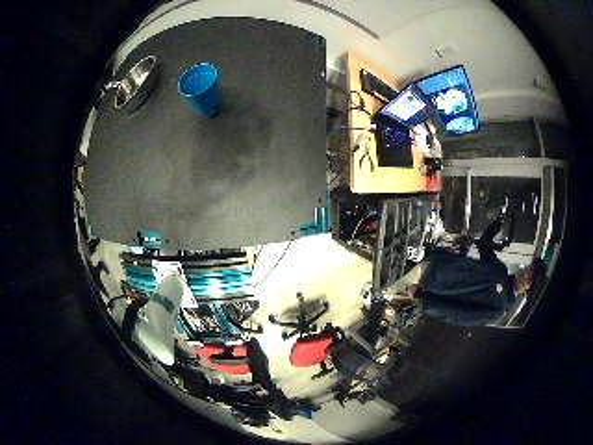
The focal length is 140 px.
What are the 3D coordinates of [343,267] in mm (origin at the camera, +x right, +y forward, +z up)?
(274, 1576, -1011)

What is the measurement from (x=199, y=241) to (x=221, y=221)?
0.09m

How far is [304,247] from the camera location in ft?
4.41

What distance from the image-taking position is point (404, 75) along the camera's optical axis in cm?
76.0

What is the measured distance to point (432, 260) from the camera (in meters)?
0.74

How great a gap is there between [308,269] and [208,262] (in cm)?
121.9

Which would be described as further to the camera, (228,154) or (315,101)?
(315,101)

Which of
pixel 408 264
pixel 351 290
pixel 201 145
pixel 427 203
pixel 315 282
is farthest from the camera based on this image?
pixel 351 290

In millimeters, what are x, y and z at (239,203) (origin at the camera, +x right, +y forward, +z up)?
(-212, 328, -42)

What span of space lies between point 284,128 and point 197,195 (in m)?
0.30

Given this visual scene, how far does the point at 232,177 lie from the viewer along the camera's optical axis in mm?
320

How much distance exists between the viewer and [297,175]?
412mm

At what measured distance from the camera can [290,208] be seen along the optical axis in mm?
397

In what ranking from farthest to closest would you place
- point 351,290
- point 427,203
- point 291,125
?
1. point 351,290
2. point 427,203
3. point 291,125

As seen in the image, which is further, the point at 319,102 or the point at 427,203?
the point at 427,203

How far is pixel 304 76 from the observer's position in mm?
426

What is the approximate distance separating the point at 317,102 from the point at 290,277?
148.2cm

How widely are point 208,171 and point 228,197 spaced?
8.5 cm

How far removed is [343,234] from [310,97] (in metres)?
1.23

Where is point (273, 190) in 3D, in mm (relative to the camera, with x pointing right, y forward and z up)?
(-134, 374, -9)

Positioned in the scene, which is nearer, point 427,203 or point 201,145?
point 201,145

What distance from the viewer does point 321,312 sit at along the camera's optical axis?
1.22 m

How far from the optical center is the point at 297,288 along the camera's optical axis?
1.27m
